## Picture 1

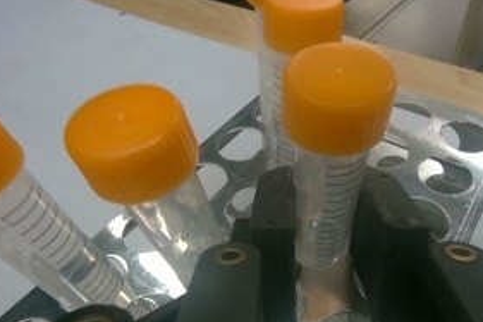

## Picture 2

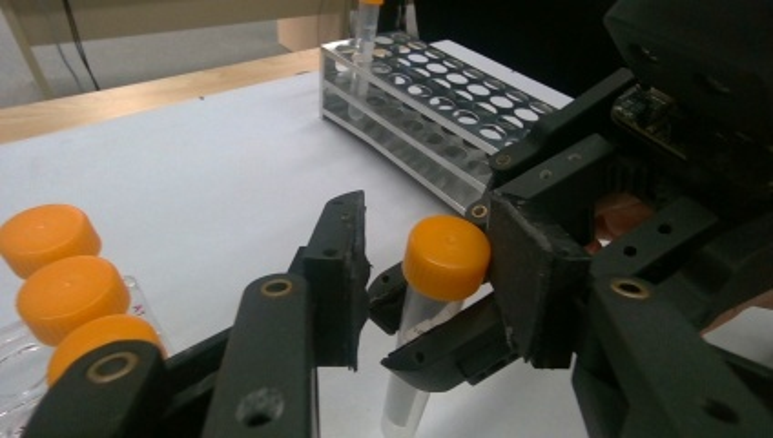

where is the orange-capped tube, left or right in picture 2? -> left
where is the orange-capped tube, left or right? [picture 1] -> right
